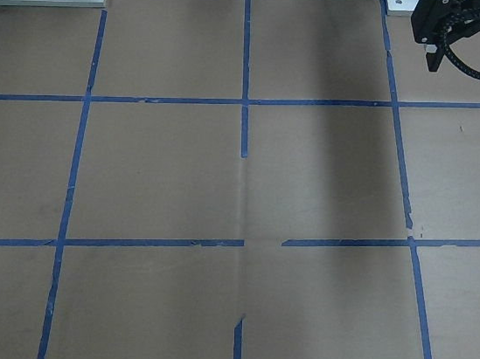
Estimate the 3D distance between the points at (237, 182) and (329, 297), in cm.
21.5
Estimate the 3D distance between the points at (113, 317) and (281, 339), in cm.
22.2
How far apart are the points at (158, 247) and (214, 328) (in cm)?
13.8
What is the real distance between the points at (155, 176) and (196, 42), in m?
0.261
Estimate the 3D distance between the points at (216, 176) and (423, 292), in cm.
33.9
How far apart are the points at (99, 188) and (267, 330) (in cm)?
32.2
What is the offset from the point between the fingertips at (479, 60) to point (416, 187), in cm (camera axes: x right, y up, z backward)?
0.7, -14.0, -32.6
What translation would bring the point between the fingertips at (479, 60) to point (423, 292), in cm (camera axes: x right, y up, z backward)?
0.1, -27.8, -25.0
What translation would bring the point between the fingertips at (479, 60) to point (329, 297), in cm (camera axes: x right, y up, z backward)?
-12.9, -28.4, -24.1
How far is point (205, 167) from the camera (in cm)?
90.7
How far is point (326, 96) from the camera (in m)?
0.986
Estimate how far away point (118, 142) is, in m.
0.926
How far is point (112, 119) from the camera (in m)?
0.944
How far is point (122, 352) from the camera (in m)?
0.772
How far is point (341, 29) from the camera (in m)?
1.051
